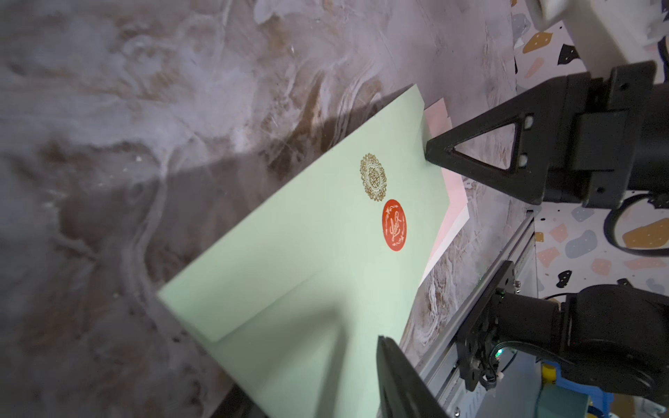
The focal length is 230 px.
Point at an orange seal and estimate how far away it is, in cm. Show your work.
Pixel: (393, 219)
Endpoints: (391, 199), (397, 250)
Size in the image = sqrt((397 - 391)^2 + (250 - 199)^2) = 51 px
Actual size: about 3.2 cm
Distance from the camera = focal length * actual size / size in the image = 230 * 3.2 / 51 = 14.4 cm
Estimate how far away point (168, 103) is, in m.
0.088
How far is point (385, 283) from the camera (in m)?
0.144
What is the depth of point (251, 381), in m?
0.073
